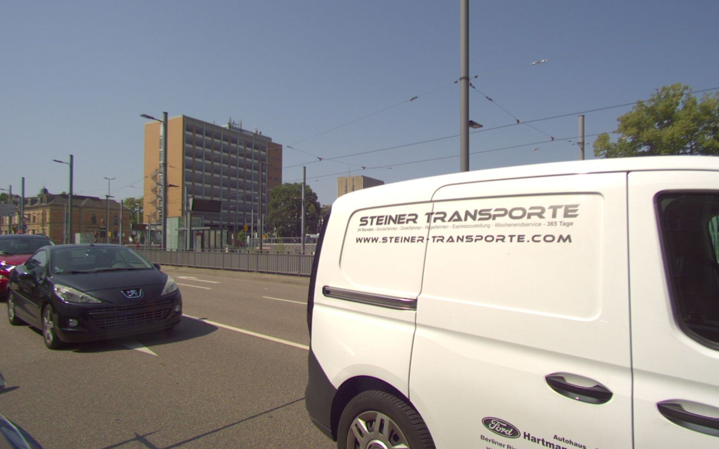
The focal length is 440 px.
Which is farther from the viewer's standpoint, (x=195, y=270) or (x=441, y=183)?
(x=195, y=270)

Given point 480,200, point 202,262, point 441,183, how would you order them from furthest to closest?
point 202,262 > point 441,183 > point 480,200

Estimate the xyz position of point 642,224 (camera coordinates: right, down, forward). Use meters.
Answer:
(1.02, 0.00, 1.53)

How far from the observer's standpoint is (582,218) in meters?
1.63

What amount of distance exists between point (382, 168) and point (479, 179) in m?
0.60

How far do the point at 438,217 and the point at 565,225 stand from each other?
0.63 meters

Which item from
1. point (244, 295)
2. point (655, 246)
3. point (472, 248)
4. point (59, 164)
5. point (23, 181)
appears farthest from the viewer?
point (23, 181)

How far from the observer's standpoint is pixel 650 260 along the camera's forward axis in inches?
55.9

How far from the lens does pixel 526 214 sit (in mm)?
1854

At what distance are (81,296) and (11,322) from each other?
2.94 metres

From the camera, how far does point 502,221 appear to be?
1938mm

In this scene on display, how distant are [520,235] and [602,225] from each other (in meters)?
0.31

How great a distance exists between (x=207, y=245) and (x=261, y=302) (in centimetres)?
3535

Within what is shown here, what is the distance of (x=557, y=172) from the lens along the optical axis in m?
1.81

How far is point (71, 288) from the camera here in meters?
6.02

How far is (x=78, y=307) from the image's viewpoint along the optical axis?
18.7 ft

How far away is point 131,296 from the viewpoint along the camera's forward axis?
20.0ft

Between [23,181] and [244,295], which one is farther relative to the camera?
[23,181]

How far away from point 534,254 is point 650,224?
16.9 inches

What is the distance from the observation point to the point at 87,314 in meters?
5.63

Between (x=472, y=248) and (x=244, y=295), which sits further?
(x=244, y=295)

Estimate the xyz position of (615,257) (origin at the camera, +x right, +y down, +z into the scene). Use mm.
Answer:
(940, 117, 1563)

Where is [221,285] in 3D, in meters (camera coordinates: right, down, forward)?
(-4.92, 2.12, 15.69)
